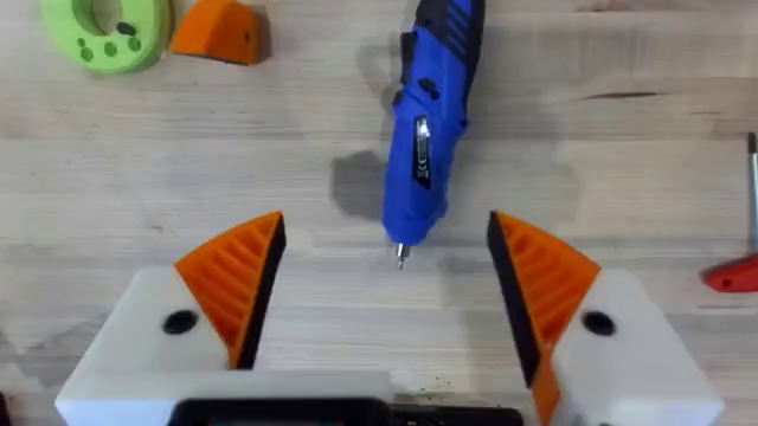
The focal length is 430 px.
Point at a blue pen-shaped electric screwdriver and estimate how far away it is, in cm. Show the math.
Position in the image: (441, 47)
Opposite edges: (395, 128), (460, 136)
Span in pixels = √((460 - 395)² + (136 - 128)²) = 65 px
True span ≈ 4.7 cm
Depth = focal length · true span / span in pixels = 430 · 4.7 / 65 = 31.1 cm
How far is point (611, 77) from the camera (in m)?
0.320
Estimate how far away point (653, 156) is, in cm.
33.3
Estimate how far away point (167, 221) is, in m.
0.368
